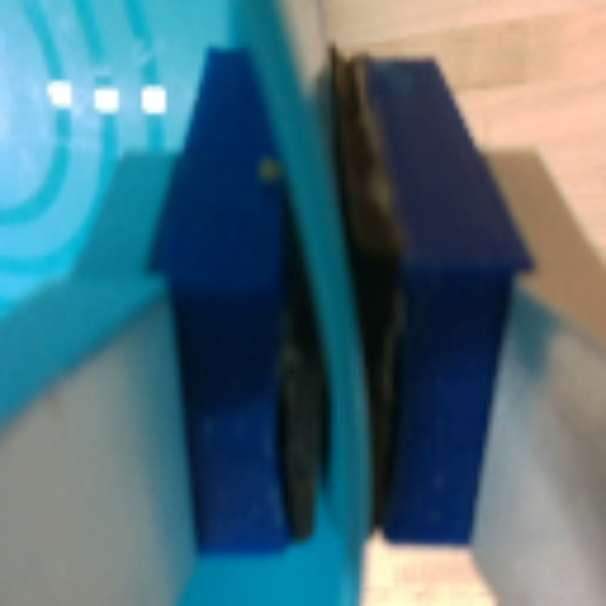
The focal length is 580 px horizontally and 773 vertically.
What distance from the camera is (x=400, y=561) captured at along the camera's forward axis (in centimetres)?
67.2

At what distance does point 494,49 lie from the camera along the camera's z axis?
430 millimetres

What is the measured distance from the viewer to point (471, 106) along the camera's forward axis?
0.449m

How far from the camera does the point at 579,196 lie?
0.466 metres

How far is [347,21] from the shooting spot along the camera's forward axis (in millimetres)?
432

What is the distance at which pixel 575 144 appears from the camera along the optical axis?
1.477 feet

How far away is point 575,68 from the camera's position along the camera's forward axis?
0.428 metres

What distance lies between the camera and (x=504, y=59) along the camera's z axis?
0.432m

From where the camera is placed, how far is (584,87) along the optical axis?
433 millimetres
